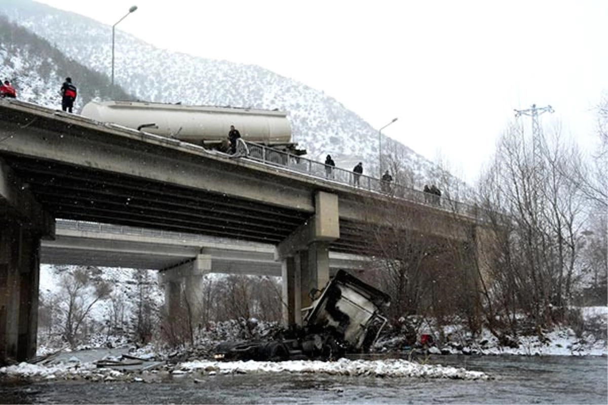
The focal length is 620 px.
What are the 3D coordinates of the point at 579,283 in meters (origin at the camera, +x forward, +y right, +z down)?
(29.59, 13.17, 3.86)

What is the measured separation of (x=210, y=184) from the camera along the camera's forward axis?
26.0 m

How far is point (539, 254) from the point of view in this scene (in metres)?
27.7

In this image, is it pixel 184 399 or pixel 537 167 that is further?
pixel 537 167

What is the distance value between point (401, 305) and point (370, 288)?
651 centimetres

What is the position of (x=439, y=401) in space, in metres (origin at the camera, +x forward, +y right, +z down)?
(10.28, 2.24, 3.31)

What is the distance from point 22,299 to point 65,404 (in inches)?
677

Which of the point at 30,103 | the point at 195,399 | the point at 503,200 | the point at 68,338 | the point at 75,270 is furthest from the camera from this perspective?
the point at 75,270

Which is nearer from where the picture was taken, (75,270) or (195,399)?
(195,399)

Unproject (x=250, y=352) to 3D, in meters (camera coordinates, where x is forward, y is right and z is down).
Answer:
(21.33, -1.84, 5.15)

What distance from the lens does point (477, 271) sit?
27094mm

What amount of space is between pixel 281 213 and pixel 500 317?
38.1 feet

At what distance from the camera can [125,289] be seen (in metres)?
72.0

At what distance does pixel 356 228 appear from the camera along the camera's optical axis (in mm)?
32375

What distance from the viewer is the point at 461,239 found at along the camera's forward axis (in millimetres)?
27688

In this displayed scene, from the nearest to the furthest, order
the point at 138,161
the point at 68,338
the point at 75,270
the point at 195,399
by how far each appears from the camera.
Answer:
1. the point at 195,399
2. the point at 138,161
3. the point at 68,338
4. the point at 75,270

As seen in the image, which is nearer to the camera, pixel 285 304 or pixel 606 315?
pixel 606 315

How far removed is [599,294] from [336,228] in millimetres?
15296

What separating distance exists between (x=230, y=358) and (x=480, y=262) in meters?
12.6

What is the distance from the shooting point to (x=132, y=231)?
44.2m

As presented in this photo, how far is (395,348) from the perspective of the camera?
25.7m

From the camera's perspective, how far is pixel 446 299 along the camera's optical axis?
27016 millimetres

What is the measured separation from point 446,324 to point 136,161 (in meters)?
14.8
